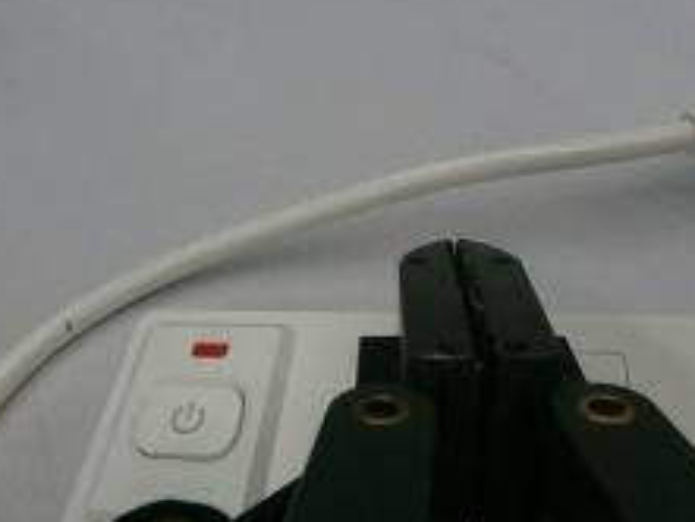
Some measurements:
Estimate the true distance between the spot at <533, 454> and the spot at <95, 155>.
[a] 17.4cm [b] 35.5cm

[a] 17.4cm

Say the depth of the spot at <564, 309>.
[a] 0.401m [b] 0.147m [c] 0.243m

[b] 0.147m

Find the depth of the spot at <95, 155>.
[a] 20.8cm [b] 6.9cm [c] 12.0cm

[a] 20.8cm

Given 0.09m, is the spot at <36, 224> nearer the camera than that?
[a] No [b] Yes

[a] No

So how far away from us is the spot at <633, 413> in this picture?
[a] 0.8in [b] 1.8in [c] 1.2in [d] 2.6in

[d] 2.6in

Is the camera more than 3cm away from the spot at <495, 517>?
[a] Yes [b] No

[a] Yes

